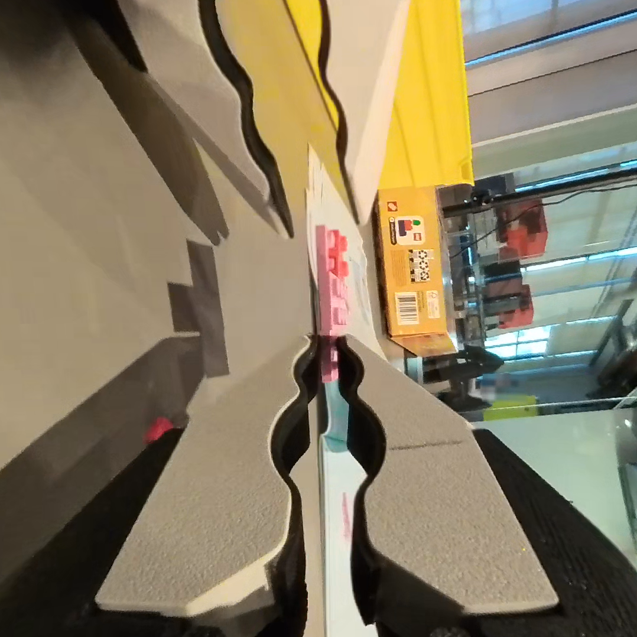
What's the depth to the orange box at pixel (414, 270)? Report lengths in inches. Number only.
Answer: 19.3
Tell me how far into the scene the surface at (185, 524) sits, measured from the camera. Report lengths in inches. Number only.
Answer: 2.9
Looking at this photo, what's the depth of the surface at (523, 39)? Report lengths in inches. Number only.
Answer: 129.3
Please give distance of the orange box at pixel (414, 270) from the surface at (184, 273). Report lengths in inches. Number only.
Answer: 14.0
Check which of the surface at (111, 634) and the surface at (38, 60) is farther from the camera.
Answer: surface at (38, 60)
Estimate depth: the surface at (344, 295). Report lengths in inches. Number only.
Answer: 5.8
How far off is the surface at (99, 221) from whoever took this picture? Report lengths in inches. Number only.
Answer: 5.3
